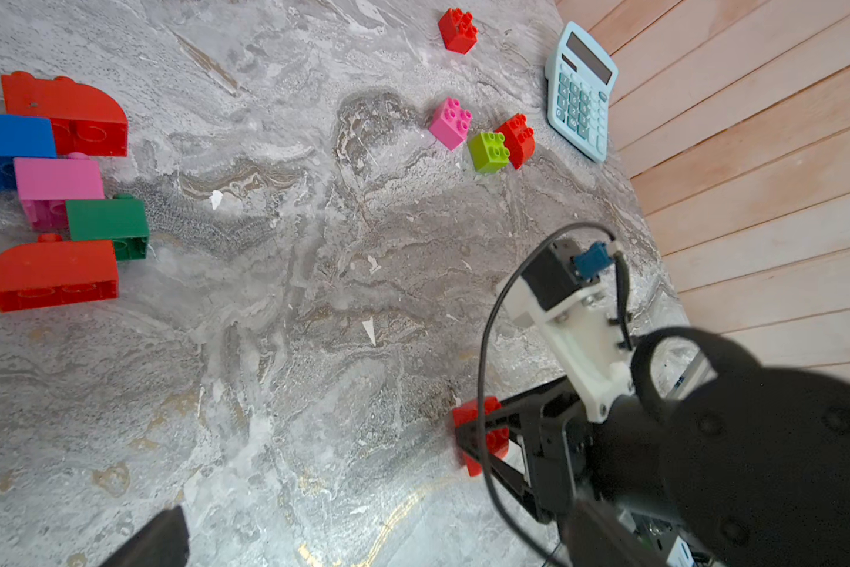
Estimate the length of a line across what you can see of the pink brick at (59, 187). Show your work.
True span: about 3.2 cm
Opposite edges: (56, 159), (65, 227)
Apparent span = sqrt((65 - 56)^2 + (227 - 159)^2) = 69 px
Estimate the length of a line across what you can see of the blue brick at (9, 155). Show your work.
True span: about 3.4 cm
Opposite edges: (4, 114), (14, 188)
Apparent span = sqrt((14 - 4)^2 + (188 - 114)^2) = 75 px
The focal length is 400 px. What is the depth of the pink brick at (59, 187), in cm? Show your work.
Distance = focal length * true span / apparent span = 400 * 3.2 / 69 = 18.6 cm
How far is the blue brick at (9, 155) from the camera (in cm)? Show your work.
Distance = focal length * true span / apparent span = 400 * 3.4 / 75 = 18.1 cm
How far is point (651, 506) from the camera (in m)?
0.187
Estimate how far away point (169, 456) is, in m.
0.203
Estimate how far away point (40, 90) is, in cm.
18.8
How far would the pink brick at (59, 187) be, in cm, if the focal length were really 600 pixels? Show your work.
Distance = focal length * true span / apparent span = 600 * 3.2 / 69 = 27.8 cm
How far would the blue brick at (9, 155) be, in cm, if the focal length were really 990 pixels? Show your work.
Distance = focal length * true span / apparent span = 990 * 3.4 / 75 = 44.9 cm
